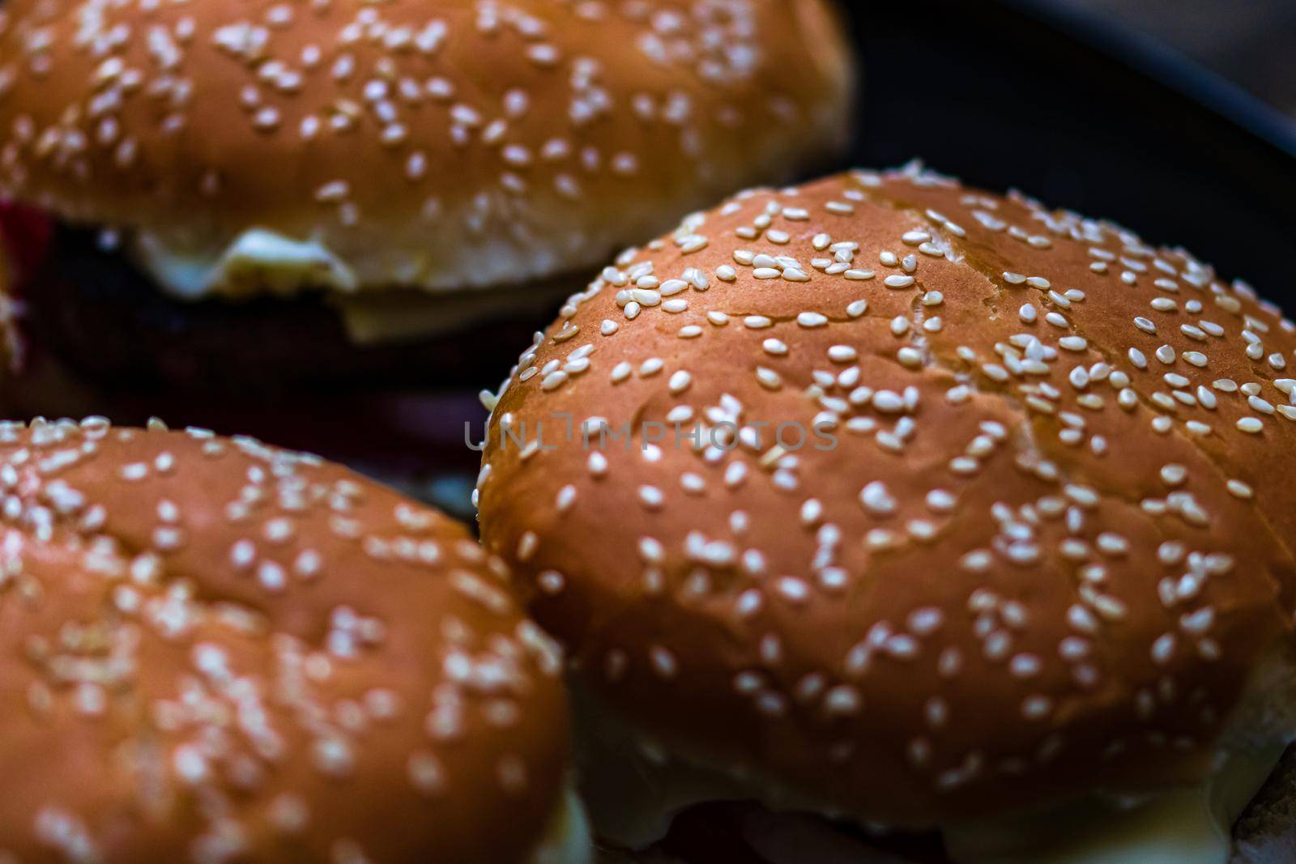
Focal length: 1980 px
- What's the distance from my viewpoint to the melted cheese at (340, 283)?
- 26.5 centimeters
- Depth-wise, which is further back, point (459, 214) or point (1154, 145)?
- point (1154, 145)
- Looking at this photo, what's the depth of the burger patty?
- 27.5 centimeters
- What's the straight distance from the melted cheese at (340, 283) over to the burger patty at (228, 332)?
- 2.1 centimeters
- Could you estimate how far point (743, 155) is from the camera?
- 28.6 centimeters
- Depth to point (466, 264), please.
- 26.8 centimeters
